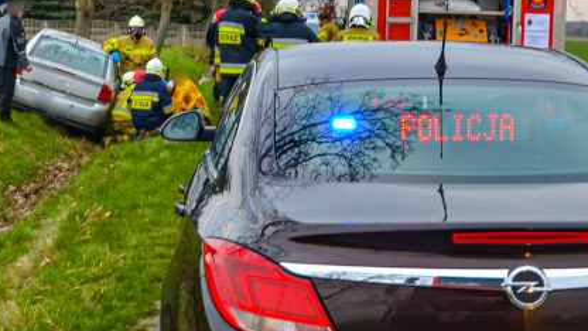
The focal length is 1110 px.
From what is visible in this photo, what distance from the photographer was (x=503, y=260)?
2733mm

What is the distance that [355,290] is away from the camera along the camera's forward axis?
9.04 ft

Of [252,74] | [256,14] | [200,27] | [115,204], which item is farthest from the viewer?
[200,27]

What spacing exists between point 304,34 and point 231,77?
4.22ft

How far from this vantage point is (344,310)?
2.76 meters

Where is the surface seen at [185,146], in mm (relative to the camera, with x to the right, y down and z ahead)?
(-1426, -248, 14906)

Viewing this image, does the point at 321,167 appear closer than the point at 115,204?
Yes

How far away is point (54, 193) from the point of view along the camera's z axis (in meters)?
13.2

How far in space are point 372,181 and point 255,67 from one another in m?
1.45

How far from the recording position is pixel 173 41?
7309 centimetres

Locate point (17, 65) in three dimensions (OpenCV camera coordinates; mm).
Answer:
(-4059, -1458, 16819)

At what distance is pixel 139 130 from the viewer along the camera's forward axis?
15816 millimetres

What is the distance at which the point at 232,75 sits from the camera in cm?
1337

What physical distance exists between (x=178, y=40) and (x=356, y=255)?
70.4 m

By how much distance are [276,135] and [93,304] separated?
3.29m

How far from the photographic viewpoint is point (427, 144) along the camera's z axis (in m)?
3.43

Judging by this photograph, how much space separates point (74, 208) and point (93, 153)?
6.50 m

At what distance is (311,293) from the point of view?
279 cm

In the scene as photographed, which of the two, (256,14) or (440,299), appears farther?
(256,14)

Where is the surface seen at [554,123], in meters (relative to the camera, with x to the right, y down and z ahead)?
(0.86, -0.14, 3.64)

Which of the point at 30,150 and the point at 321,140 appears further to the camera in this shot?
the point at 30,150

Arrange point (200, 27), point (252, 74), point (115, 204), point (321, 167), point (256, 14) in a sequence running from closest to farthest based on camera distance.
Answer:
point (321, 167), point (252, 74), point (115, 204), point (256, 14), point (200, 27)

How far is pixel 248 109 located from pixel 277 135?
400mm
